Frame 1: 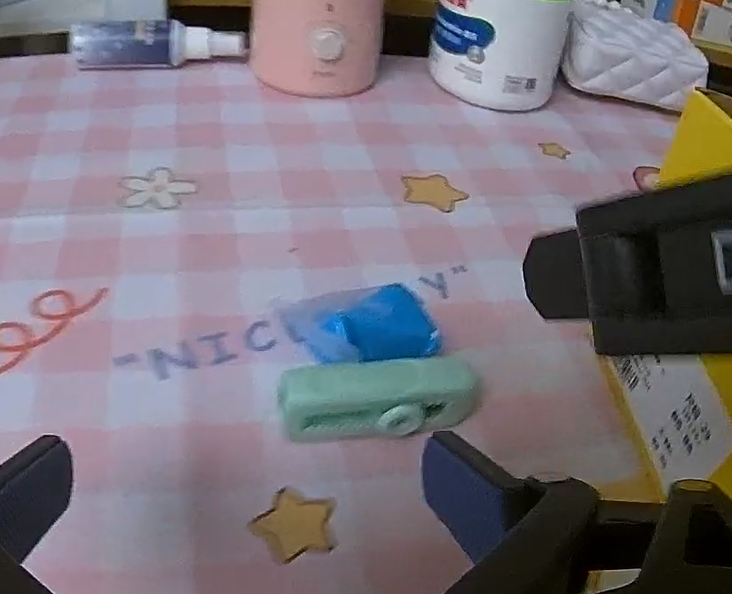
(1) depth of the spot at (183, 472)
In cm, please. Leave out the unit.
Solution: 20.7
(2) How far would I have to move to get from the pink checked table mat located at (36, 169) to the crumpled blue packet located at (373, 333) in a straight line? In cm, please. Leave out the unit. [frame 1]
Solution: 21.3
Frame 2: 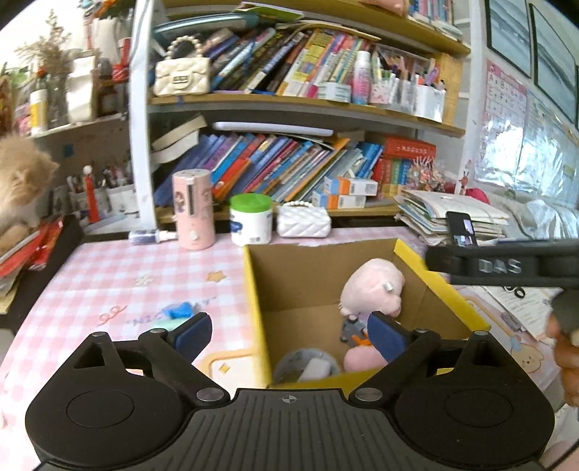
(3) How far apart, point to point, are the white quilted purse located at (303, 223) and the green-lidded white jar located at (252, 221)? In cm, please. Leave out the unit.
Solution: 12.8
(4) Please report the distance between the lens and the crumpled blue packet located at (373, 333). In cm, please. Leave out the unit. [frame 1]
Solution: 23.5
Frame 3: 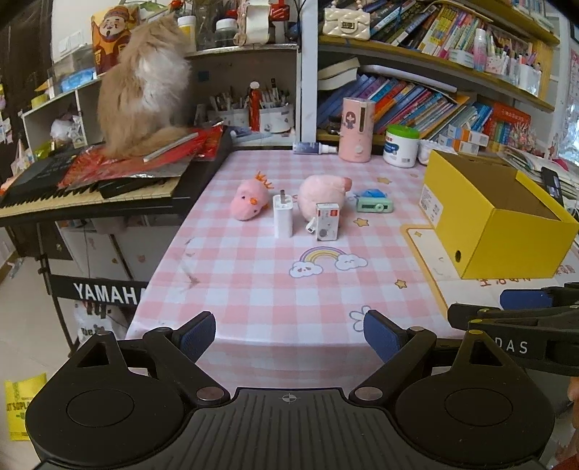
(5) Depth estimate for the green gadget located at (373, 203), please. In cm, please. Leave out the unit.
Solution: 45.7
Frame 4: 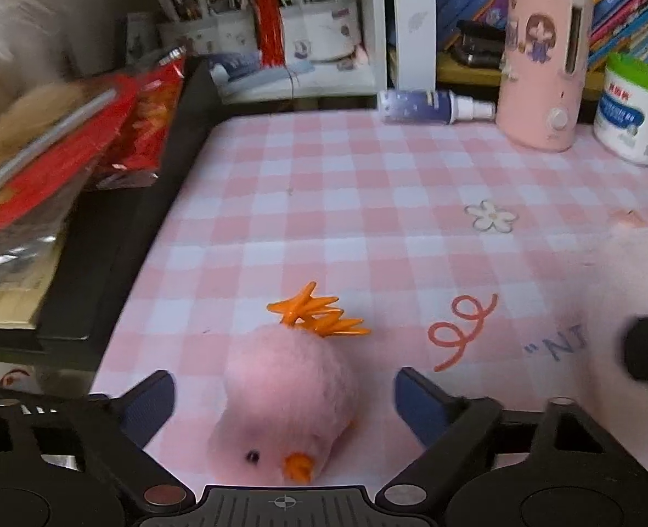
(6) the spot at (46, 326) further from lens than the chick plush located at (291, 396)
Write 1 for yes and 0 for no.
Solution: 1
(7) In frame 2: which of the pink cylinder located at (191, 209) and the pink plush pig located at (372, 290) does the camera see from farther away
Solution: pink cylinder
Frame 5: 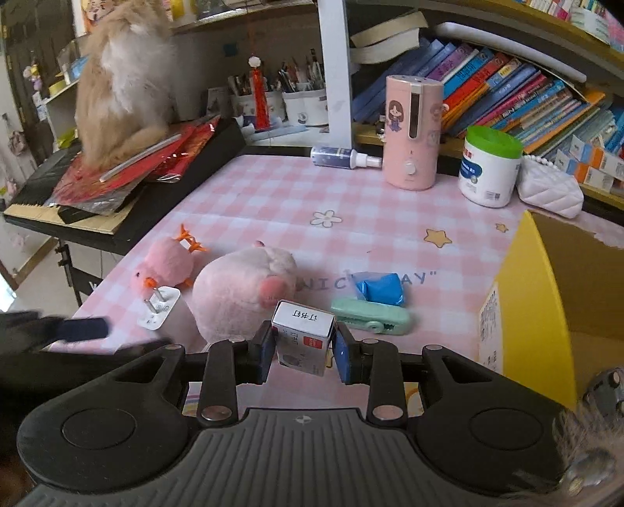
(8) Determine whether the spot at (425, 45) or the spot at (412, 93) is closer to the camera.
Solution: spot at (412, 93)
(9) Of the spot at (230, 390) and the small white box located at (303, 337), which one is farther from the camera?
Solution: small white box located at (303, 337)
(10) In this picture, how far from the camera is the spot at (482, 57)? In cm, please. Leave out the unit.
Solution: 35.2
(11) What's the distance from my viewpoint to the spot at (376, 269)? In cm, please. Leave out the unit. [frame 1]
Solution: 29.7
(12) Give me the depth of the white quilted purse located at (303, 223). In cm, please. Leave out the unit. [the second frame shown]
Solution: 62.9
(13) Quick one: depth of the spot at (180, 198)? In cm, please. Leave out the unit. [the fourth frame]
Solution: 32.2
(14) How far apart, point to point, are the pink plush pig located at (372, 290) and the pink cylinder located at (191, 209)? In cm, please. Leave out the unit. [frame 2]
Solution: 38.4
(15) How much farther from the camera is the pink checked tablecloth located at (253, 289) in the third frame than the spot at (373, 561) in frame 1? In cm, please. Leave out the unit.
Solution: 12.8
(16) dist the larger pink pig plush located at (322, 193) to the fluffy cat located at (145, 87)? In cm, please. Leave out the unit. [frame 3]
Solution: 53.0
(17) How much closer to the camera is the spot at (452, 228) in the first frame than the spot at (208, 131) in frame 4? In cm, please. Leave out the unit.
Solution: 7.7
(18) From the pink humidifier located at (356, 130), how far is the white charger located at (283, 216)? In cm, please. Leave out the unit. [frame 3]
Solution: 38.6
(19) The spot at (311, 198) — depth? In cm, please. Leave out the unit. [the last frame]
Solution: 41.6
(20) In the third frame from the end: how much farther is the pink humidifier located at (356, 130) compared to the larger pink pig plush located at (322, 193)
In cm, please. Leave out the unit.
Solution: 23.0
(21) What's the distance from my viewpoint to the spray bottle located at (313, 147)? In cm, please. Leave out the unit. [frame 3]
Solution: 69.1
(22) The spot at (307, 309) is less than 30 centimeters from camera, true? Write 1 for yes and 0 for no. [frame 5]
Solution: 1
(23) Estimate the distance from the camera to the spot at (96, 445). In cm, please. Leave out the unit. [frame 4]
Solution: 6.7
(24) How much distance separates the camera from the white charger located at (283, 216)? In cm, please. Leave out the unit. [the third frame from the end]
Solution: 38.1
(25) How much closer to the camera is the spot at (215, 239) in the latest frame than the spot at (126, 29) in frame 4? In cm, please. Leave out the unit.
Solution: 9.5
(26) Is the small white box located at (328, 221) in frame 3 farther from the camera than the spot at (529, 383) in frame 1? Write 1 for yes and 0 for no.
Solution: 1
